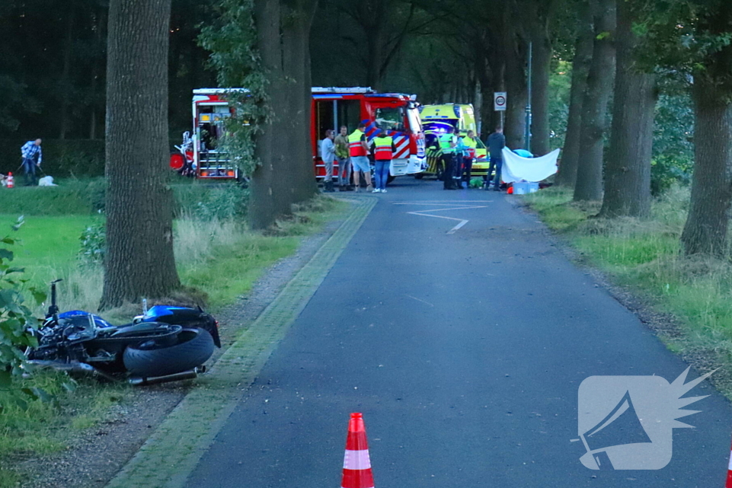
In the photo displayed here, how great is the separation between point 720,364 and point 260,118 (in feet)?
41.6

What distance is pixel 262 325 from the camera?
1097 cm

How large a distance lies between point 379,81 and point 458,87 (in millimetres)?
30610

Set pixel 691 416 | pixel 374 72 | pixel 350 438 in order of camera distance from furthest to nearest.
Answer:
pixel 374 72 > pixel 691 416 > pixel 350 438

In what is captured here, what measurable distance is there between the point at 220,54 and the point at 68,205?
1524cm

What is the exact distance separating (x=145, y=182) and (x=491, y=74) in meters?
40.4

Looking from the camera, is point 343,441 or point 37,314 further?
point 37,314

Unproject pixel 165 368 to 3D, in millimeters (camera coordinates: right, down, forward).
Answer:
(-1556, 970, 8006)

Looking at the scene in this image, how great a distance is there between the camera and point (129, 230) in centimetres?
1106

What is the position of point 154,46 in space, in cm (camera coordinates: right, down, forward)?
(-228, -212, 1106)

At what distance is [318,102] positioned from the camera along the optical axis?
3744 cm

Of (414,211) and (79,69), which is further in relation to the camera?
(79,69)

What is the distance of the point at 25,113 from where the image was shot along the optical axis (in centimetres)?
4874

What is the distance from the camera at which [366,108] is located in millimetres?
37014

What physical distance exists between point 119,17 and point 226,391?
191 inches

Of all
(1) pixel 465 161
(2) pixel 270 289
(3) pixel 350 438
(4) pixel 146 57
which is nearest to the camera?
(3) pixel 350 438

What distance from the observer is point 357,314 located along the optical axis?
11.5 metres

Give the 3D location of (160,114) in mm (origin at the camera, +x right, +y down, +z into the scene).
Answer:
(-2232, -1406, 11175)

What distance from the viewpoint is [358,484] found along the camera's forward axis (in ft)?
15.1

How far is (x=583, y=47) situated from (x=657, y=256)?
659 inches

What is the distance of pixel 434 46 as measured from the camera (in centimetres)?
6394

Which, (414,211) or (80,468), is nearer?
(80,468)

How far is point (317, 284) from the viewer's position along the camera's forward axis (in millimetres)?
13891
